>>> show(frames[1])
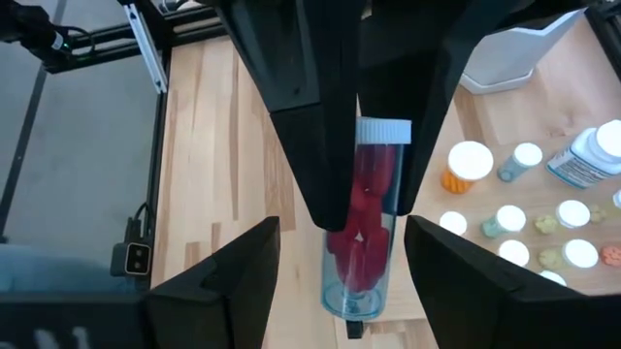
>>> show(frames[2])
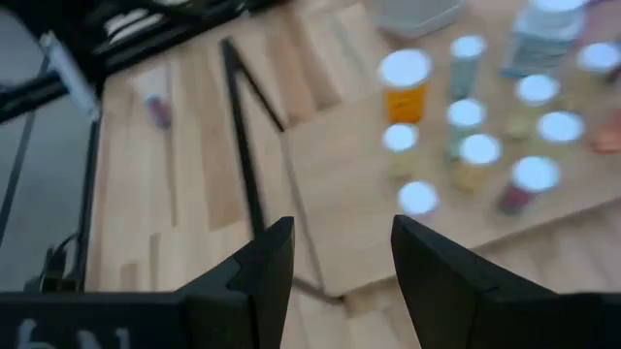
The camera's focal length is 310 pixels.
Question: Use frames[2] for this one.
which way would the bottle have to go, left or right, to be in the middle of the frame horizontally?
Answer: left

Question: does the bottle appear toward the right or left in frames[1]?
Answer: right

